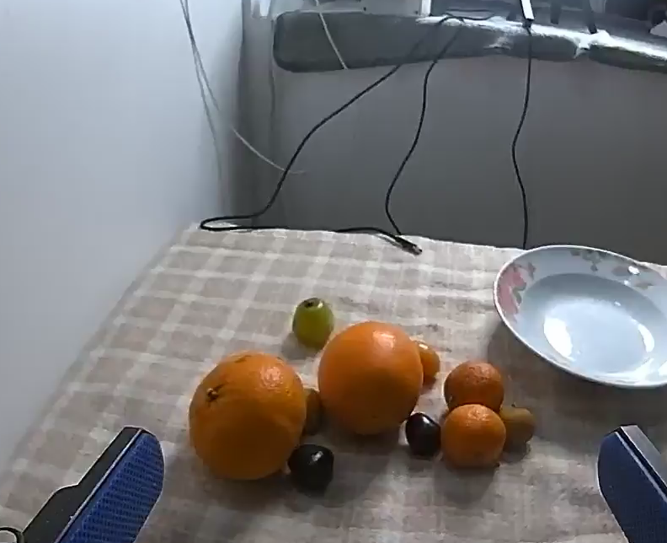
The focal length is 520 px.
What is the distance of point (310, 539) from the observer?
252mm

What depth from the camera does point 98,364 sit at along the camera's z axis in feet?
1.217

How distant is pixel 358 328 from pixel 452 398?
0.074 m

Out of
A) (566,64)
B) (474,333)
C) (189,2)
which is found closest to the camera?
(474,333)

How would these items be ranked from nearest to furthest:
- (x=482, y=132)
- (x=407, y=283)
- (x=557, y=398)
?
(x=557, y=398)
(x=407, y=283)
(x=482, y=132)

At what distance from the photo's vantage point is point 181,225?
58.6 centimetres

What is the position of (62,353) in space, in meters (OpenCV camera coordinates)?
(-0.220, 0.064, 0.375)

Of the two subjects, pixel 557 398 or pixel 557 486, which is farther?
pixel 557 398

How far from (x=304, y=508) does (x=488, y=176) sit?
595 millimetres

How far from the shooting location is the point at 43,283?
0.352 meters

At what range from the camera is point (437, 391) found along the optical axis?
1.141 ft

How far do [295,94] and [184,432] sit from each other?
54.5 cm

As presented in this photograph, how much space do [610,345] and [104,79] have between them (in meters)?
0.475

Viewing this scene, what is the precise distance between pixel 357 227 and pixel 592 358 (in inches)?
20.12

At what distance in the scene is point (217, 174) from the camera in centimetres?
67.9

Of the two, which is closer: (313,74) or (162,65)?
(162,65)

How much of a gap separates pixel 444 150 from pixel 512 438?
0.520 m

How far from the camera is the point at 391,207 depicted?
2.608ft

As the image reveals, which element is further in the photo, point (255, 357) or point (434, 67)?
point (434, 67)

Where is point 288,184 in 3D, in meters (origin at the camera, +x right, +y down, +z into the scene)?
(-0.071, -0.136, 0.802)

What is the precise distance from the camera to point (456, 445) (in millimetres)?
280

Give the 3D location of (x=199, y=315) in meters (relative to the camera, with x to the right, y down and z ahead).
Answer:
(-0.113, 0.036, 0.424)

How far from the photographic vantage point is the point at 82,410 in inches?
13.01
